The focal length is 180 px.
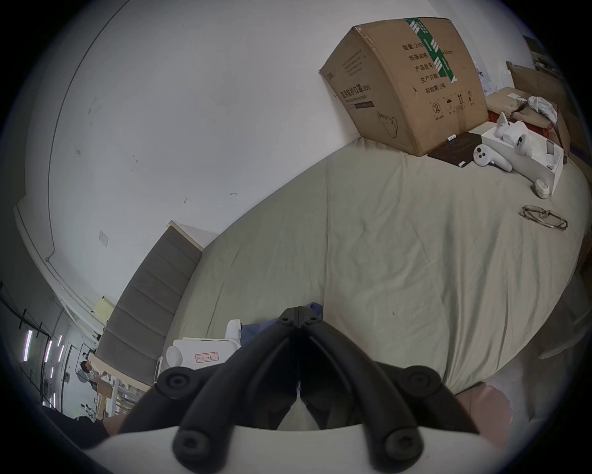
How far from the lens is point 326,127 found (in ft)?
3.073

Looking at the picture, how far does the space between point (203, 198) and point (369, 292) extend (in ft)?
4.067

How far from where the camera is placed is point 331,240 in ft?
1.557

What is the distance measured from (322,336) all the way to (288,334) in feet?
0.057

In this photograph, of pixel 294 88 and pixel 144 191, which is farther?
pixel 144 191

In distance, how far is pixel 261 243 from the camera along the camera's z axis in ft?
2.384

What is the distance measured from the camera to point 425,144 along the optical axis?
0.450 metres

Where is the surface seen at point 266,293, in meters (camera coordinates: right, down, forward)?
(-0.085, 0.164, 0.488)

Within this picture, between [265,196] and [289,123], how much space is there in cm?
51.9

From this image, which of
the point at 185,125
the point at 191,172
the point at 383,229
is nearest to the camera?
the point at 383,229

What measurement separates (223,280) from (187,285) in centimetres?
54.0

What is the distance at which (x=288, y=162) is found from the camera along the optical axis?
1.061 metres

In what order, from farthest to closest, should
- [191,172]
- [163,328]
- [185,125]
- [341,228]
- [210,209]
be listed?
1. [210,209]
2. [191,172]
3. [185,125]
4. [163,328]
5. [341,228]

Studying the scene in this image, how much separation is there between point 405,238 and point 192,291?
1059mm

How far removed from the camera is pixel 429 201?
34.5 centimetres

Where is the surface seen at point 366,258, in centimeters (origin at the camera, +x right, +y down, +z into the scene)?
(15.7, 4.6, 36.8)

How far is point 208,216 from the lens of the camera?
124.2 centimetres

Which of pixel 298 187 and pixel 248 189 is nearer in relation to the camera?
pixel 298 187

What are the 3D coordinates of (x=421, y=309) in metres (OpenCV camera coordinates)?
(0.209, 0.119, 0.225)

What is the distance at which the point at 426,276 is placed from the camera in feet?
0.834

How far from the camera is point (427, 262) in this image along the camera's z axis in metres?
0.268

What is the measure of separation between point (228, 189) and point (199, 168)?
259 mm

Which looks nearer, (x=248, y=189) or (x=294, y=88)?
(x=294, y=88)
